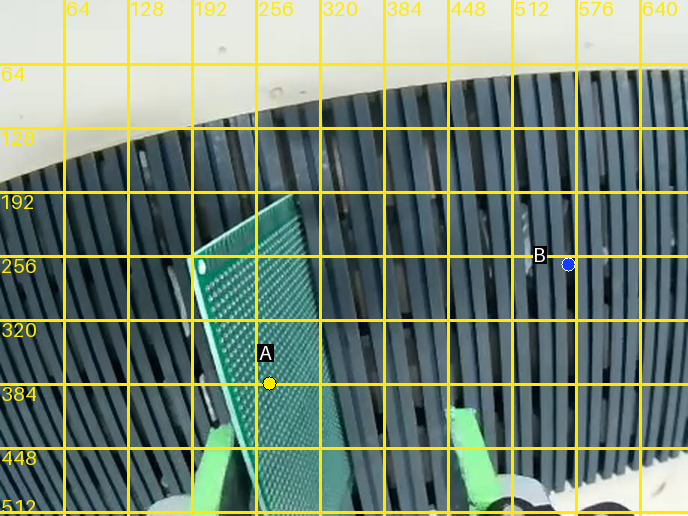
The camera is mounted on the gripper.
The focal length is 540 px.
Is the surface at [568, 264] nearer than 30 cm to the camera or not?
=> yes
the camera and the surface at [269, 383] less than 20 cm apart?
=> yes
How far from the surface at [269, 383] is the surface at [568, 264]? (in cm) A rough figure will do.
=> 12
